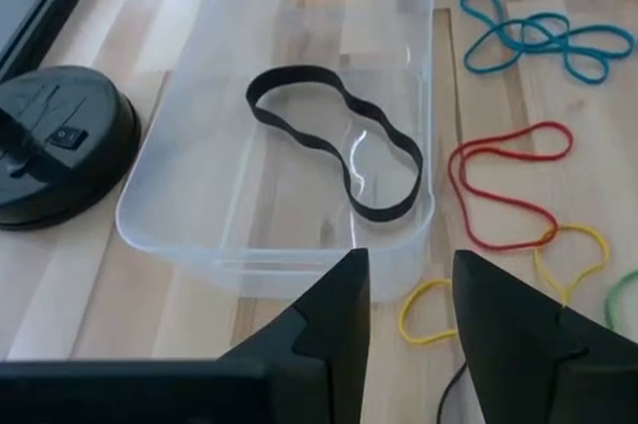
The approach-axis offset between the TCP and the black round-based stand located at (34, 152) is 18.0 centimeters.
Horizontally, the black round-based stand located at (34, 152) is offset from the gripper to the left.
